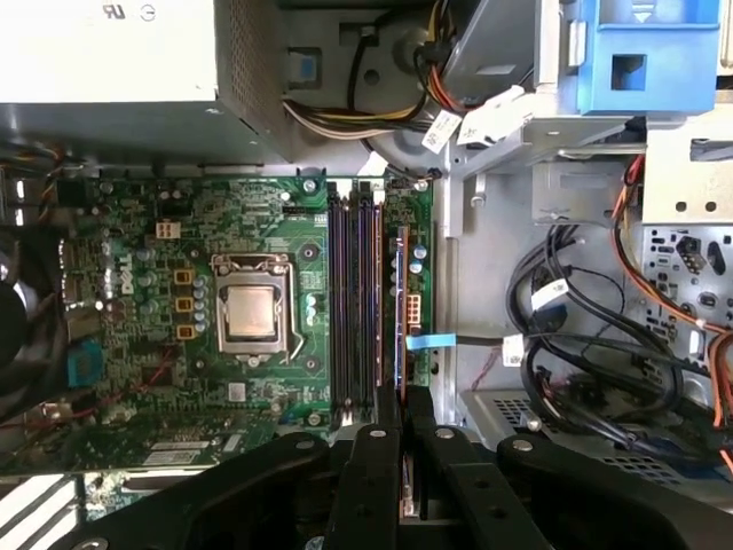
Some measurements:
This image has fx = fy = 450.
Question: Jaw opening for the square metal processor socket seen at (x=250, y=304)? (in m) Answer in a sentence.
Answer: It's about 0.032 m across.

